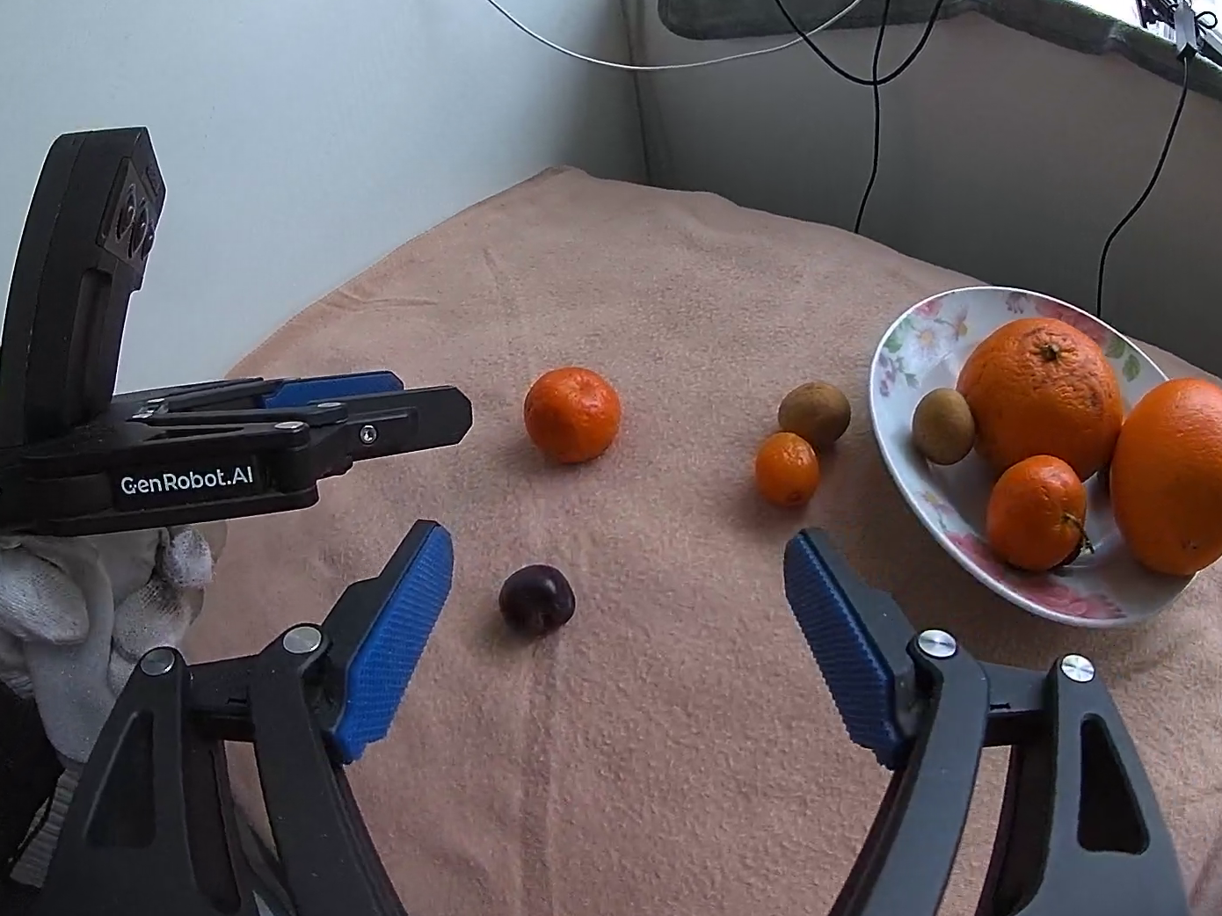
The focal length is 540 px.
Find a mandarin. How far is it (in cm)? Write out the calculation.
Position in the image: (571, 415)
Edges: (564, 366), (580, 463)
Size in the image = √((580 − 564)² + (463 − 366)²) = 98 px
True size ≈ 4.1 cm
Distance from the camera = focal length × true size ÷ size in the image = 540 × 4.1 ÷ 98 = 22.6 cm
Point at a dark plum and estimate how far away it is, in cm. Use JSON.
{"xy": [536, 599], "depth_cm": 16.5}
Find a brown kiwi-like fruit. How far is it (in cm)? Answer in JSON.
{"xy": [814, 415], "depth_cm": 20.3}
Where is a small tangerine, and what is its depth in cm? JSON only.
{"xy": [786, 469], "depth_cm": 18.9}
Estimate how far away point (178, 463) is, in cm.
9.0
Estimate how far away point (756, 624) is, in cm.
16.4
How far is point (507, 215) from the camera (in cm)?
42.7
